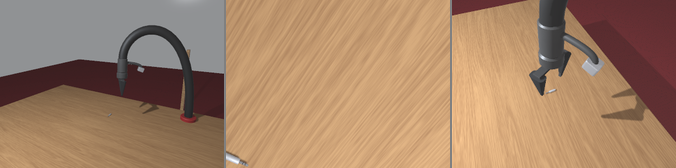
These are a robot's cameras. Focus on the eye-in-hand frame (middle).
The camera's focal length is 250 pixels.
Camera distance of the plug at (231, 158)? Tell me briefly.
Its depth is about 29.9 centimeters.
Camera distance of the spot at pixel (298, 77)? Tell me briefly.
Its depth is about 30.3 centimeters.
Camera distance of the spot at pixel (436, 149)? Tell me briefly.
Its depth is about 37.5 centimeters.
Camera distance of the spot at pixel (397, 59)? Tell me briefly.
Its depth is about 32.7 centimeters.
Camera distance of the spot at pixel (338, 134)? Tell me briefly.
Its depth is about 33.4 centimeters.
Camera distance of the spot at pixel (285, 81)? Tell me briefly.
Its depth is about 30.0 centimeters.
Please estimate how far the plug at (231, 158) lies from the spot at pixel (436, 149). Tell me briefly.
~28.8 centimeters
